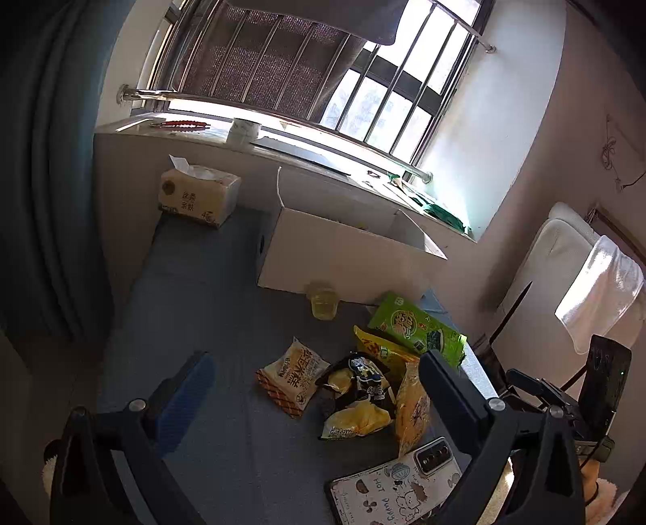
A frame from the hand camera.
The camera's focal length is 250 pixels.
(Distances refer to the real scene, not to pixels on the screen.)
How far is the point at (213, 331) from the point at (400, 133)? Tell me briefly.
40.1 in
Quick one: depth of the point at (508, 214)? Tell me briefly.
Approximately 26.9 in.
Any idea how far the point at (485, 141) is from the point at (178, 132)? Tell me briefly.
They're about 40.9 in apart.
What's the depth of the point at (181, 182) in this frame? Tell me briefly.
I'd estimate 13.7 in.
